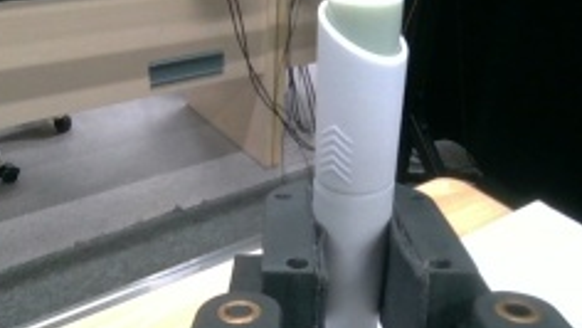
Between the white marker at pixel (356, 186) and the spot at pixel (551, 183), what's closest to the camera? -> The white marker at pixel (356, 186)
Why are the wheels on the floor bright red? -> They aren't red; the wheels on the floor are black.
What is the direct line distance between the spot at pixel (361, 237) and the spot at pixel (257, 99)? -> 5.1 ft
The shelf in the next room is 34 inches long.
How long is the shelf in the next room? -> 34 inches
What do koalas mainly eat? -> Eucalyptus leaves
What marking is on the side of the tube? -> Raised chevrons pointing upward
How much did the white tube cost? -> I can't tell its price from the photo.
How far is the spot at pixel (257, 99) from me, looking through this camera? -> 5.4 ft
